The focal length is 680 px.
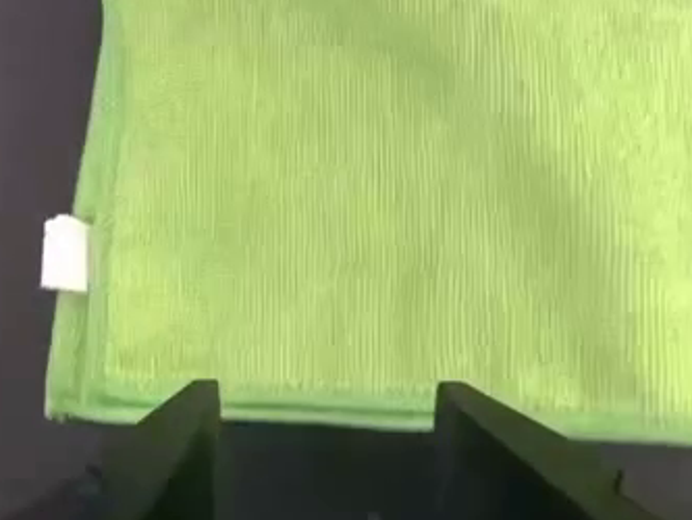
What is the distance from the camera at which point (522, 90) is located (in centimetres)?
20.2

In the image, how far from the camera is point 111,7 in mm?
220

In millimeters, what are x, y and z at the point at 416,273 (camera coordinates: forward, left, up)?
(192, -19, -4)

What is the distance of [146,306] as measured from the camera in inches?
7.72

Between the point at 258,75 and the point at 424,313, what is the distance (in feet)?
0.293

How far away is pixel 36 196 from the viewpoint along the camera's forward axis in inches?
8.25

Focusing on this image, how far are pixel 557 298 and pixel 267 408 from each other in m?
0.085

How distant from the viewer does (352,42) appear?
8.28 inches

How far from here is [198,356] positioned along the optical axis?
0.627 ft

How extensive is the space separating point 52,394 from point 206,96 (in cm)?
10.4

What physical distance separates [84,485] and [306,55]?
0.169m

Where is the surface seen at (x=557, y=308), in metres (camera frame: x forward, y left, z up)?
(0.187, -0.056, -0.013)

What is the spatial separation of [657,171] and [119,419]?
6.51 inches

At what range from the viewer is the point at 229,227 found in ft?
0.657

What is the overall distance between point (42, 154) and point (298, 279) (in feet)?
0.315

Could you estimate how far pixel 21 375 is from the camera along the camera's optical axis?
0.197m

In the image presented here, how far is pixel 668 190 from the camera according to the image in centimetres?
19.1

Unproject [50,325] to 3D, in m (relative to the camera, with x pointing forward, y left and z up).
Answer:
(0.200, 0.092, -0.020)
